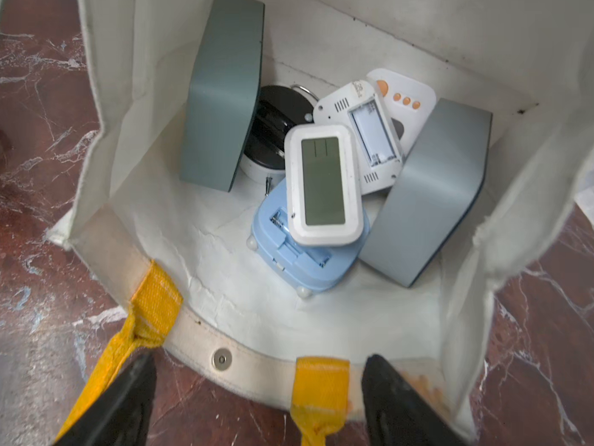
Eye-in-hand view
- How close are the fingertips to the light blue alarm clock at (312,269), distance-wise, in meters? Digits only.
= 0.137
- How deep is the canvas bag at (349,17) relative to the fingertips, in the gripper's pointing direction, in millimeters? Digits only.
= 211
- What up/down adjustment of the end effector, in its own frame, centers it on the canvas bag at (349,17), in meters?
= up 0.110
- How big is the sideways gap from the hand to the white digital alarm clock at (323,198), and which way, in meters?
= right 0.048
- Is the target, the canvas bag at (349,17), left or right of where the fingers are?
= right
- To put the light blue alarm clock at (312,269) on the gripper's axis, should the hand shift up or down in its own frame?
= down
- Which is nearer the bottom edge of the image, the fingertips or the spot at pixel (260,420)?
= the spot at pixel (260,420)
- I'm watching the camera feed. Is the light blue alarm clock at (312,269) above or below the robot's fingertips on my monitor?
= above
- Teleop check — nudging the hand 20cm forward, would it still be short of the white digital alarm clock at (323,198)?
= no
